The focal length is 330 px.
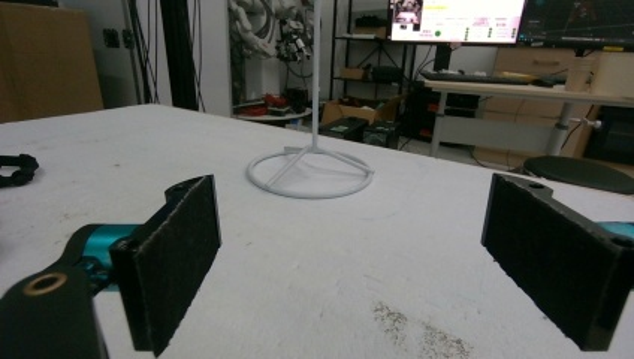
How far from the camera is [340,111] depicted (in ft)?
8.821

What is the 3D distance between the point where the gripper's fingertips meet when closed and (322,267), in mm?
111

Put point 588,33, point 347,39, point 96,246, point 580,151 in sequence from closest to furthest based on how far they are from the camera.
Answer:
1. point 96,246
2. point 588,33
3. point 580,151
4. point 347,39

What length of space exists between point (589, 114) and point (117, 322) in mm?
2581

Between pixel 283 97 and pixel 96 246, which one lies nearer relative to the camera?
pixel 96 246

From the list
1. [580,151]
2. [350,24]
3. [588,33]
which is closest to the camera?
[588,33]

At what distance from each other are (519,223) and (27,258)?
0.883ft

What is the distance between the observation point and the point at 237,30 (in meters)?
2.790

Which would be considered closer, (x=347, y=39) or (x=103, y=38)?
(x=103, y=38)

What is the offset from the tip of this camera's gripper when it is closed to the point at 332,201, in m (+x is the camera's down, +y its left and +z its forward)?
(0.014, -0.005, 0.187)

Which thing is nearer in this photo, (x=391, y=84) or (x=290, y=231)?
(x=290, y=231)

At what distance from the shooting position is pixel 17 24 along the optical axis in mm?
1516

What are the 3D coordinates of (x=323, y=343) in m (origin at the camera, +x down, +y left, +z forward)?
(0.080, -0.003, 0.157)

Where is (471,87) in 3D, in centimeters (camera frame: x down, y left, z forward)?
(-36.2, -61.2, 128.3)

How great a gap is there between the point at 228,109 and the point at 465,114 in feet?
6.398

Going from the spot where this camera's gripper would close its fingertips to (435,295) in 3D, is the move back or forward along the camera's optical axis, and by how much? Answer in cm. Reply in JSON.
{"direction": "forward", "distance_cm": 7.8}

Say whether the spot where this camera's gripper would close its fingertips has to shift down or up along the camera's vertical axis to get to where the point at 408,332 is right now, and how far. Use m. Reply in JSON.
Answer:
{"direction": "down", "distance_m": 0.072}

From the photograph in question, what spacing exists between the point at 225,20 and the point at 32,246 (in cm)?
275.2

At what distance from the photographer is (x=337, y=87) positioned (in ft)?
11.511

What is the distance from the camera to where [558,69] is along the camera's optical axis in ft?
6.635

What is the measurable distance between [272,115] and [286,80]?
697 millimetres

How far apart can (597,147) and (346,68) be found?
2.142 metres

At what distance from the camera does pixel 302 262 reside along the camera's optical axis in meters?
0.214

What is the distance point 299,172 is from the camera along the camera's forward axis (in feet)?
1.185

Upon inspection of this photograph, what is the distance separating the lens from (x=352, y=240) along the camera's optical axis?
0.242m

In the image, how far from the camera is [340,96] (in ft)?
11.592

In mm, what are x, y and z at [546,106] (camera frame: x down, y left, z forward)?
(-470, -1500, 2111)
